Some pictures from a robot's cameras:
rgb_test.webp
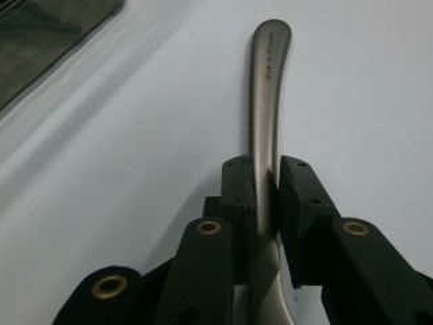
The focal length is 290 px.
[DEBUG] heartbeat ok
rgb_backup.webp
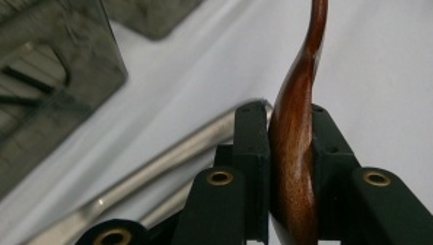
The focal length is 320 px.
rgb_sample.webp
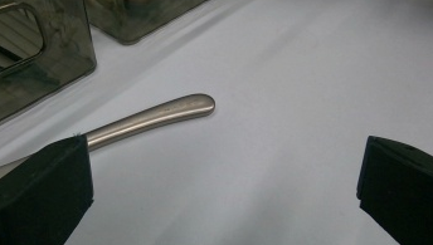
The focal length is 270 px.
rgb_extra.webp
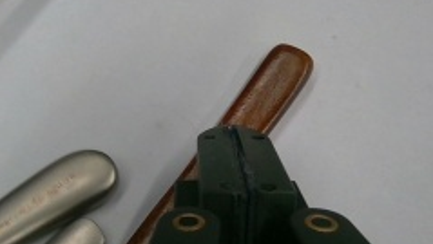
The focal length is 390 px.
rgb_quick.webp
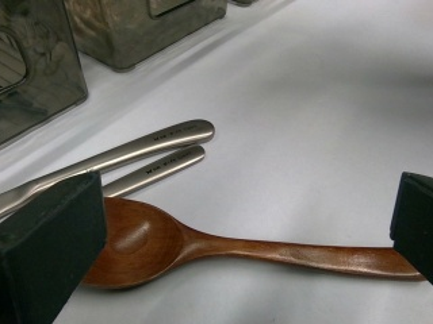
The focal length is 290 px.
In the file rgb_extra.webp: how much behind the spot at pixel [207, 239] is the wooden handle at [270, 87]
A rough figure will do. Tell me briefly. 7 cm farther.
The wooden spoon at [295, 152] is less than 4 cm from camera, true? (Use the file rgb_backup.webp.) nope
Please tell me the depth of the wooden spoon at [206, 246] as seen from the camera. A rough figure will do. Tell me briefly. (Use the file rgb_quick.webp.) Estimated at 13 cm.
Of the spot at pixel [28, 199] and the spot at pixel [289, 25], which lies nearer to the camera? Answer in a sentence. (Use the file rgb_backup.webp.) The closer one is the spot at pixel [28, 199].
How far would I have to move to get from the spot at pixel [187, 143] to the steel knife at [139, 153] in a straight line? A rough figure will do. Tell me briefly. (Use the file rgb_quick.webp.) Somewhere around 3 cm.
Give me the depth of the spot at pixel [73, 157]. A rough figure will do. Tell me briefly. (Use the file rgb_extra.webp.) Depth: 12 cm.
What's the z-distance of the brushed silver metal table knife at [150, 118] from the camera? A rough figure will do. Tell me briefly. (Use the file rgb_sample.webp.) Maybe 17 cm.
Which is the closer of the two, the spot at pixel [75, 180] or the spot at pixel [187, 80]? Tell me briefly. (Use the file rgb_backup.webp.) The spot at pixel [75, 180], it seems.
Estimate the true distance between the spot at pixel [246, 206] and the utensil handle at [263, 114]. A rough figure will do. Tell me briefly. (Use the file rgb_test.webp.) Close to 5 cm.
